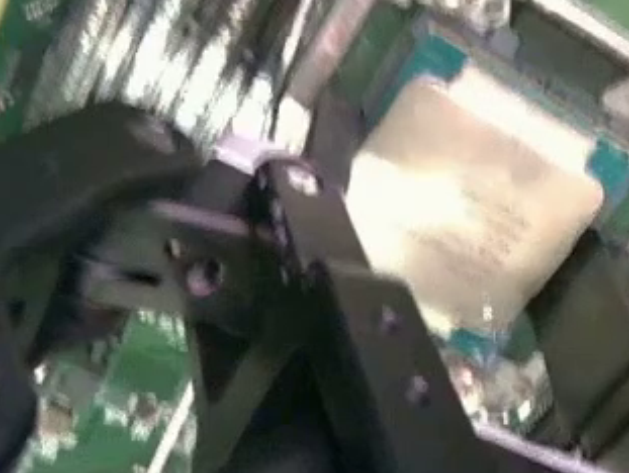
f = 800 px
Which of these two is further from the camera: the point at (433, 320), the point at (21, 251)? the point at (433, 320)
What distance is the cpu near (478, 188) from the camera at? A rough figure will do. 14 centimetres
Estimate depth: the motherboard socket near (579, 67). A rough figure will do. 14 centimetres
